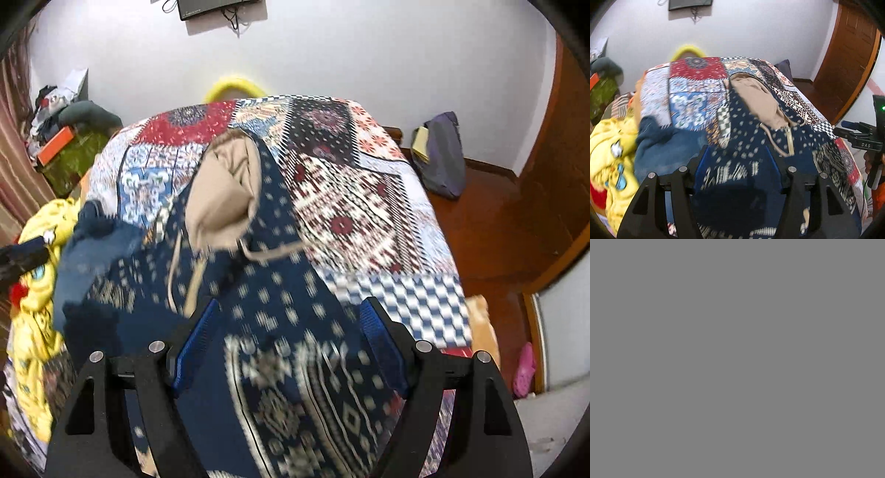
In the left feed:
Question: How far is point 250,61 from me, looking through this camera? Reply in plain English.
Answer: The image puts point 250,61 at a depth of 85.1 centimetres.

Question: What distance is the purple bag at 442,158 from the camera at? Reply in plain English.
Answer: The distance between the lens and the purple bag at 442,158 is 92.3 centimetres.

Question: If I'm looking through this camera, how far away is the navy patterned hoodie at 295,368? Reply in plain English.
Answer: The navy patterned hoodie at 295,368 is at a depth of 17.8 centimetres.

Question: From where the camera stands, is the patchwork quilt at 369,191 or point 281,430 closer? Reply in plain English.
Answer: Of the patchwork quilt at 369,191 and point 281,430, the shallower in depth is point 281,430.

